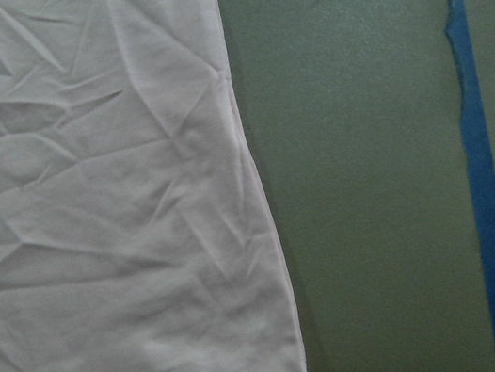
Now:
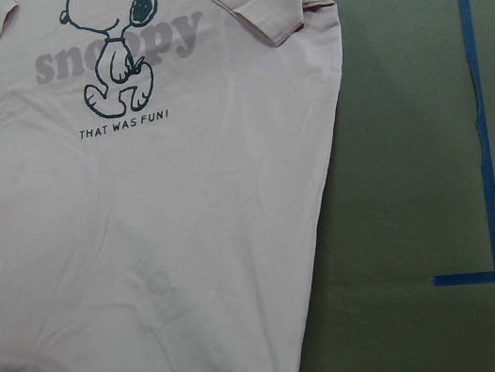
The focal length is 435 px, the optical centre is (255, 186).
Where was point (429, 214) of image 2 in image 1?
[342, 202]
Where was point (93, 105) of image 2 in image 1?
out of view
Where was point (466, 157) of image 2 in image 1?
[425, 79]
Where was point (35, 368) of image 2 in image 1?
out of view
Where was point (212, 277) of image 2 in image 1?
out of view
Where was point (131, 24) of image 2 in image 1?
out of view
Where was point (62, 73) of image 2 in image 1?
out of view
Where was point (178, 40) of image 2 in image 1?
out of view
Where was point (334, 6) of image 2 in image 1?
out of view
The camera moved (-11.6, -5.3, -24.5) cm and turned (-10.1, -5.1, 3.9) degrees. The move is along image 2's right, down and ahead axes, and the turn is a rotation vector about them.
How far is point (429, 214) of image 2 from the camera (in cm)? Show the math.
Same point in image 1: (342, 202)
Lens distortion: small
Corrected for the turn = (342, 202) rotated by (10.1, 5.1, -3.9) degrees = (383, 117)
Shift in y = 117 - 214 = -97 px
Pixels from centre = 117 - 186 = -69 px
Depth = (focal length * move down - pixels from centre * move ahead) / shift = (435 * (-5.3) - (-69) * (-24.5)) / (-97) = (-2305.5 - 1690.5) / (-97) = -3996 / (-97) = 41.2 cm
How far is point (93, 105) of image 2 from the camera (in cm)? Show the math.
Same point in image 1: out of view, so can't triangulate
Depth by eye: about 48.9 cm
